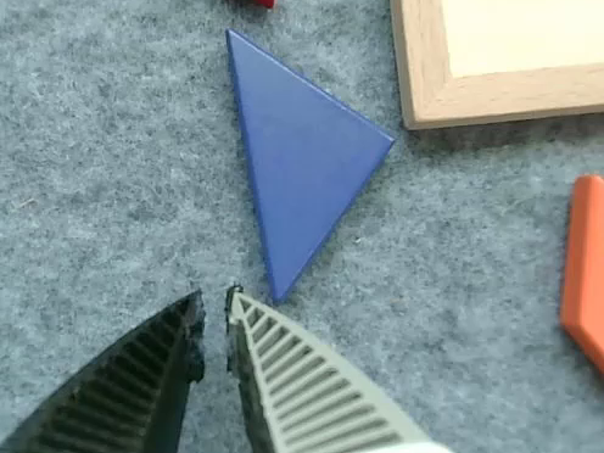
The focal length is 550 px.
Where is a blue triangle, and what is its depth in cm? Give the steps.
Pixel: (313, 149)
Endpoints: (249, 166), (392, 140)
Apparent size = sqrt((392 - 249)**2 + (166 - 140)**2) = 145 px
True size ~ 3.3 cm
Depth = focal length * true size / apparent size = 550 * 3.3 / 145 = 12.5 cm
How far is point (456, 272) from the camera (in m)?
0.131
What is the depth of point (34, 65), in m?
0.139
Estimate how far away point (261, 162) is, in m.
0.126
